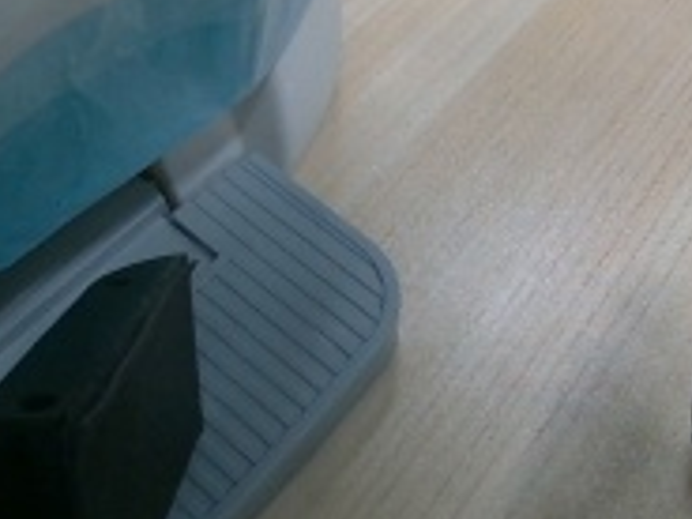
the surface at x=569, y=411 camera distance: 0.117 m
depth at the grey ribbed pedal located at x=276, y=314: 0.118 m
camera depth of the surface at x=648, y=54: 0.156 m
